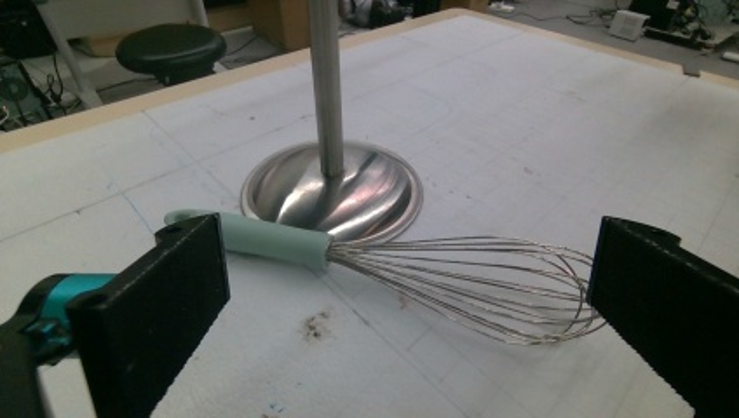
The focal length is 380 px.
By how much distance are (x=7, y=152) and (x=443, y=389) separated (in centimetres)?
41.8

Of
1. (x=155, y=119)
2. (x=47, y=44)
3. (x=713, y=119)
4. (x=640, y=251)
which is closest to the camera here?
(x=640, y=251)

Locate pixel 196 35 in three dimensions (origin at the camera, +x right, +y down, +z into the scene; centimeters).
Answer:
(-55.9, -55.9, 120.9)

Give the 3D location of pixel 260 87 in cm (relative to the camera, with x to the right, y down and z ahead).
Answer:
(-13.2, -14.7, 45.6)

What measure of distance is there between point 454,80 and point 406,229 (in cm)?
29.1

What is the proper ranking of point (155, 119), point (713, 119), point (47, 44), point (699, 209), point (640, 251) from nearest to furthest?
point (640, 251) < point (699, 209) < point (155, 119) < point (713, 119) < point (47, 44)

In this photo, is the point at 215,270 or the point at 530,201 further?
the point at 530,201

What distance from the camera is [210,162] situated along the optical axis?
1.116ft

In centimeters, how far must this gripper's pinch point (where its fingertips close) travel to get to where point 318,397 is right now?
12.3

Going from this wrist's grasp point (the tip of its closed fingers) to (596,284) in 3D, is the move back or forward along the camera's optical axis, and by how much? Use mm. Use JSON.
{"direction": "back", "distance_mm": 24}

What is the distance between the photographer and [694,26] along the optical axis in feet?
8.838

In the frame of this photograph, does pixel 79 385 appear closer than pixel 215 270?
No

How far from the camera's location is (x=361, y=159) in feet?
1.110

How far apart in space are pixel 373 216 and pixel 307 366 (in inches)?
4.75

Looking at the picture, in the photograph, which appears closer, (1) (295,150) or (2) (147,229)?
(2) (147,229)

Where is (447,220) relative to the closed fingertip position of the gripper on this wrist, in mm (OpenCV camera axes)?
(50, 1, 180)

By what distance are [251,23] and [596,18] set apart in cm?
281.6

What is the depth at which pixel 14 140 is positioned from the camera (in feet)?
1.159

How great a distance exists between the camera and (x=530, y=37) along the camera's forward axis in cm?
64.8

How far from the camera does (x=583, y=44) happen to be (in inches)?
25.41

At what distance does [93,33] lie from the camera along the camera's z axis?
1663mm

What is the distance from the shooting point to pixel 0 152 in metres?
0.338

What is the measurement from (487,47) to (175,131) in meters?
0.476

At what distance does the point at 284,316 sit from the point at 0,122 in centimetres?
164.8

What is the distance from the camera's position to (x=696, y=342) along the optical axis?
0.064 metres

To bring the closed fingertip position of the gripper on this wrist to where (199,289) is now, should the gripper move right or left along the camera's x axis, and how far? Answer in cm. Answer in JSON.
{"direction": "left", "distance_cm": 4.5}

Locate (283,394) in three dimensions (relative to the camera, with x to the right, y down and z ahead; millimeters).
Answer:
(-44, 95, 192)
